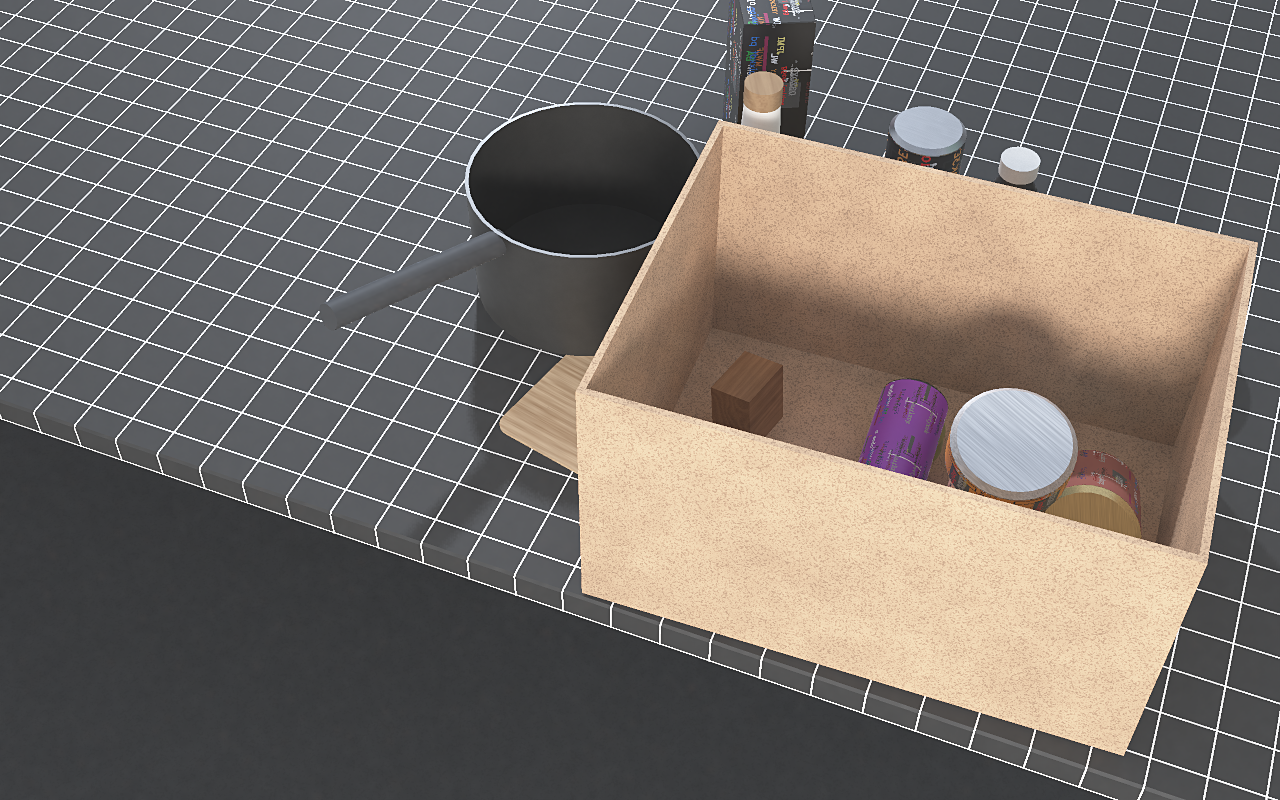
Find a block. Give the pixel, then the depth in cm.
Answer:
(749,395), 124.8 cm

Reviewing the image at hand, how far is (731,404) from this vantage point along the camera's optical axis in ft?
4.121

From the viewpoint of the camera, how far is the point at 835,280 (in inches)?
51.92

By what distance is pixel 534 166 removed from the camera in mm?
1465

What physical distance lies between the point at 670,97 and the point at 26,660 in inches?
39.57

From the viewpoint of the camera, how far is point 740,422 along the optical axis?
1263mm

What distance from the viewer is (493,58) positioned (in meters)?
1.672

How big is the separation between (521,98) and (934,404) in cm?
58.8

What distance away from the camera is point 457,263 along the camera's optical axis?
128.9 cm

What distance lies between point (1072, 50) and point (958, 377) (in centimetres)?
51.5

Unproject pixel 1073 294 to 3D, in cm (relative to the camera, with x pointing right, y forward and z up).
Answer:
(32.8, 124.5, 8.0)

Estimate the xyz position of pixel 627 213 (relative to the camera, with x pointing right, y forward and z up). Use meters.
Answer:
(-0.011, 1.504, 0.170)

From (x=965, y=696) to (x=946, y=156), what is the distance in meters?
0.478

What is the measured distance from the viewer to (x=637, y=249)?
1.307 metres

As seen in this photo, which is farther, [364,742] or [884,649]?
[364,742]

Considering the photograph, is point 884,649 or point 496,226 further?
point 496,226

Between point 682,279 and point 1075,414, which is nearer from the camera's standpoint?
point 682,279

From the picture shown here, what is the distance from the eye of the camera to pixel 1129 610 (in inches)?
40.30
